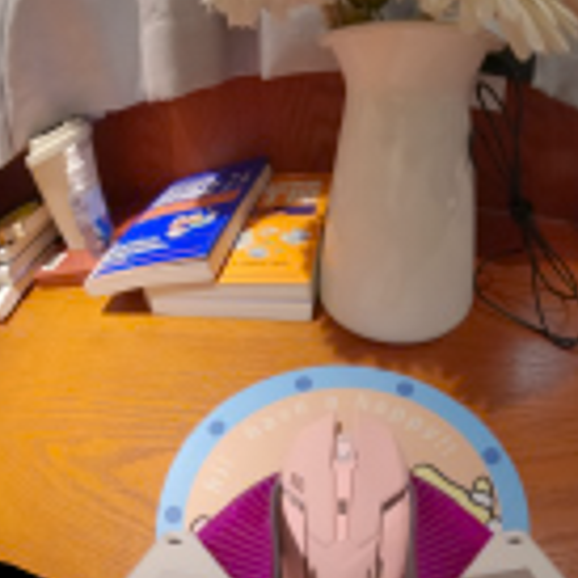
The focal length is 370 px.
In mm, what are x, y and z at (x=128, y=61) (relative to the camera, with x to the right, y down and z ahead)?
(-193, -267, 330)

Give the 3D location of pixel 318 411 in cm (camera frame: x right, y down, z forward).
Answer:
(1.8, 7.7, 22.6)

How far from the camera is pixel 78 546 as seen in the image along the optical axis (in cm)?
16.4

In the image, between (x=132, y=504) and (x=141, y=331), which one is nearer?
(x=132, y=504)

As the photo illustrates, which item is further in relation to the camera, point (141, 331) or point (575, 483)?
point (141, 331)

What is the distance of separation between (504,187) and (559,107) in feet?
0.44

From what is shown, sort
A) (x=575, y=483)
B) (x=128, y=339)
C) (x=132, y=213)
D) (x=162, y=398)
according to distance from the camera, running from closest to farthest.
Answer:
1. (x=575, y=483)
2. (x=162, y=398)
3. (x=128, y=339)
4. (x=132, y=213)

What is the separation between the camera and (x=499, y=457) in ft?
0.58

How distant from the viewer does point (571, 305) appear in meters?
0.27

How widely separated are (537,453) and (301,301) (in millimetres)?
202

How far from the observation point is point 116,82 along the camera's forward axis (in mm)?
335

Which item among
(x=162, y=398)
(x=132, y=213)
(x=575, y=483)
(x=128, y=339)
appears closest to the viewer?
(x=575, y=483)

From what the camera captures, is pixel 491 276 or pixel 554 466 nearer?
pixel 554 466

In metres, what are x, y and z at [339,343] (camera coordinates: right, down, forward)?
(0.037, 0.041, 0.272)

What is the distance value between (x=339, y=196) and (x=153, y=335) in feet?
0.64

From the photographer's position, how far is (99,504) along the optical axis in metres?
0.19

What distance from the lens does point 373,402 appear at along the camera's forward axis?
8.85 inches

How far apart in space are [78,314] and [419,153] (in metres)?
0.36

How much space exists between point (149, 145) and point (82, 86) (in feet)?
0.47

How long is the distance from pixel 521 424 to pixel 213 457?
20.1 centimetres

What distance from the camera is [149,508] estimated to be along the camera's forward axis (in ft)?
0.61

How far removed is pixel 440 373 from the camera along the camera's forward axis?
0.777 feet

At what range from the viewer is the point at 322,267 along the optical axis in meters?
0.28
